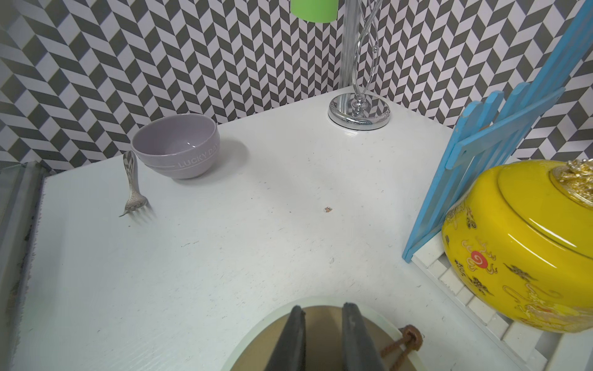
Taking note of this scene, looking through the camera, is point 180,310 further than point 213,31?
No

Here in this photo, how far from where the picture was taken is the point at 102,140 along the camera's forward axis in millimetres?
390

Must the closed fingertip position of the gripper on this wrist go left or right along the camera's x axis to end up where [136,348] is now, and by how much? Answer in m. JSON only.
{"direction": "left", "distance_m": 0.164}

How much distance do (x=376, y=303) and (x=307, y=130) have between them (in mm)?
335

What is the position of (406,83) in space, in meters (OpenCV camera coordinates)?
(0.235, -0.249, 0.503)

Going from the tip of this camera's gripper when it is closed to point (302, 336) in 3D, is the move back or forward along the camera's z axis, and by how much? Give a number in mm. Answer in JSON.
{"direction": "back", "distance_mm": 21}

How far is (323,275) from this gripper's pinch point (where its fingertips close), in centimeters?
14.9

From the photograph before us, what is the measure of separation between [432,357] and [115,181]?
0.472 meters

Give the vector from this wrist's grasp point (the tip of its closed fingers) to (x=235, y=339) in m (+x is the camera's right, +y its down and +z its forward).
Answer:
(-0.075, 0.078, 0.100)

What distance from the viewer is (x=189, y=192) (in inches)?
12.53

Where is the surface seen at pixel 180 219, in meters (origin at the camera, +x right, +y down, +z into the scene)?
(-0.178, 0.033, 0.285)

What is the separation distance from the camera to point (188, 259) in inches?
9.70

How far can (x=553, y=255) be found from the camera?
143 mm

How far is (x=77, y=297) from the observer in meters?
0.216

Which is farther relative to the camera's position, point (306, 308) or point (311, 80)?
point (311, 80)

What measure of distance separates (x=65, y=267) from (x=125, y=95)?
28.8 centimetres

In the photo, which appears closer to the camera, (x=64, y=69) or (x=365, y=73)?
(x=64, y=69)

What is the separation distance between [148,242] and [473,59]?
602 millimetres

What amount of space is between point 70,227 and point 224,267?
0.221 metres

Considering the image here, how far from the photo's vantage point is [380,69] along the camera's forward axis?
0.545m

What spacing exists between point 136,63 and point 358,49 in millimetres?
421

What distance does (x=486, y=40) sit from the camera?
0.366 meters

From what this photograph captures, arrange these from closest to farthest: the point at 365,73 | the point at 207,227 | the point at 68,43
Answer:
the point at 207,227
the point at 68,43
the point at 365,73

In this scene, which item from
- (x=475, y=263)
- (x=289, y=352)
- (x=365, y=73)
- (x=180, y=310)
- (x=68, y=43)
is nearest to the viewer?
(x=289, y=352)

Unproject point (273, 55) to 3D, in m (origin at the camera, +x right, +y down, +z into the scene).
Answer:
(-0.088, -0.317, 0.510)

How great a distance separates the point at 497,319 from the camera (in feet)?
0.648

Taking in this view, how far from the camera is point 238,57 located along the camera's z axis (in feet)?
1.511
